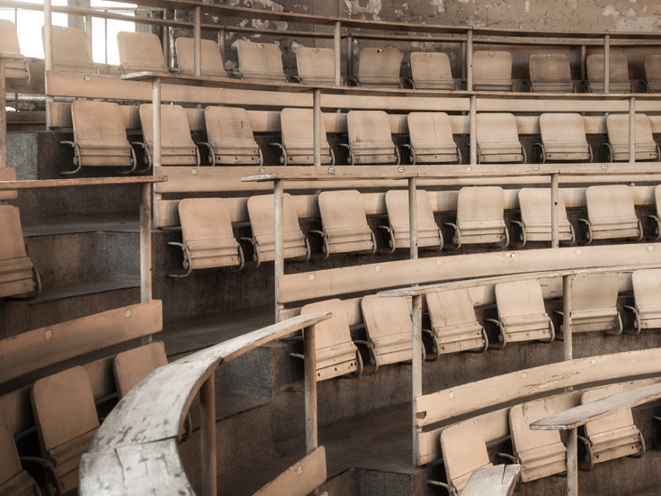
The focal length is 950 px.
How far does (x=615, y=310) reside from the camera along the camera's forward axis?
14.1 feet

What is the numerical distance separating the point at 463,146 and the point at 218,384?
2891 millimetres

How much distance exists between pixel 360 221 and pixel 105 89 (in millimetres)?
1323

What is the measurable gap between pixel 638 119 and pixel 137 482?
5.43m

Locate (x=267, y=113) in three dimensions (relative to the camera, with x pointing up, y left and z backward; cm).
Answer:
(69, 31, -510)

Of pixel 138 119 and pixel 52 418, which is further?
pixel 138 119

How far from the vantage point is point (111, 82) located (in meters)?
4.66

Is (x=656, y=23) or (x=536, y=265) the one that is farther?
(x=656, y=23)

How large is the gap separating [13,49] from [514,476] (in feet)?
14.4

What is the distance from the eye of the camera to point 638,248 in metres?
4.49

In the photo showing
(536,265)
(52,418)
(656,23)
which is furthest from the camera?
(656,23)

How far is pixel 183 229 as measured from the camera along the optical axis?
12.9ft

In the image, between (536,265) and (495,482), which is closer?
(495,482)

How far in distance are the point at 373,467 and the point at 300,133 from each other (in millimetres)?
2330

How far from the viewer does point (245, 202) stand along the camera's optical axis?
4.37 meters

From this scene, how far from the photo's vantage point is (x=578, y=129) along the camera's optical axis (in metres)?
5.71

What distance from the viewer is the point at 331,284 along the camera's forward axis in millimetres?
3710

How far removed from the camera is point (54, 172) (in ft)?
14.2

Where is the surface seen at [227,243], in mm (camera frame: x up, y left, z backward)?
(15, 413, -4056)

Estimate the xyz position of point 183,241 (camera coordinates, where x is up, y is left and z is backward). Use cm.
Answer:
(2, 58, -397)

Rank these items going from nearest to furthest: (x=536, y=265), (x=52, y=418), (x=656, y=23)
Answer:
(x=52, y=418), (x=536, y=265), (x=656, y=23)

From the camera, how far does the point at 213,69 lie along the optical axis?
593 centimetres

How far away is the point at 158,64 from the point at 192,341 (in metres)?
2.46
